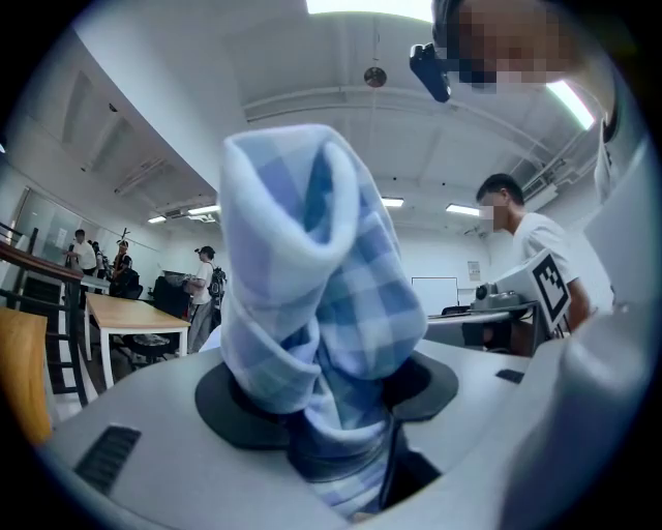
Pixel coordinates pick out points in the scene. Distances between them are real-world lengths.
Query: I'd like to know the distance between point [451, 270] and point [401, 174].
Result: It's about 270.4 centimeters.
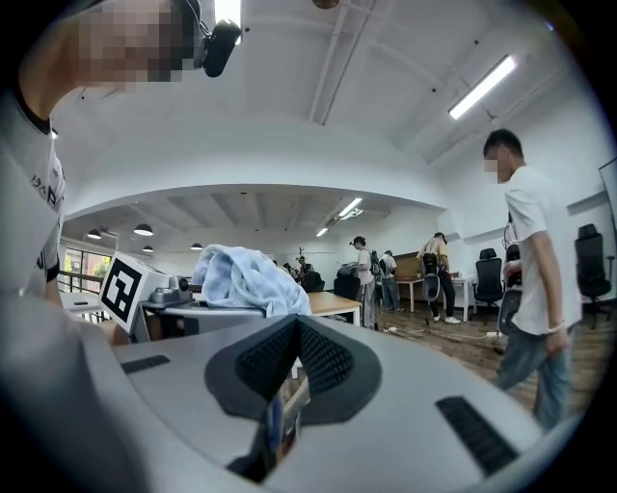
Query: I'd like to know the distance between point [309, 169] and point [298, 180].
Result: It's about 21.9 centimeters.
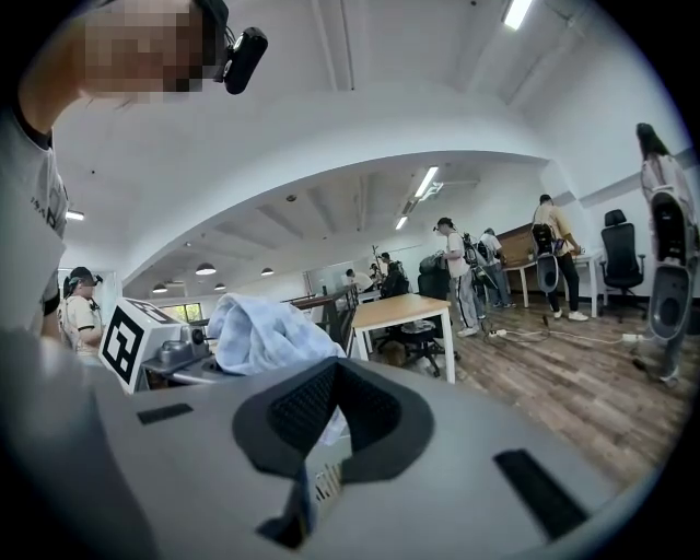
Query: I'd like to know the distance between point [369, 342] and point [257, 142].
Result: It's about 281.3 centimeters.
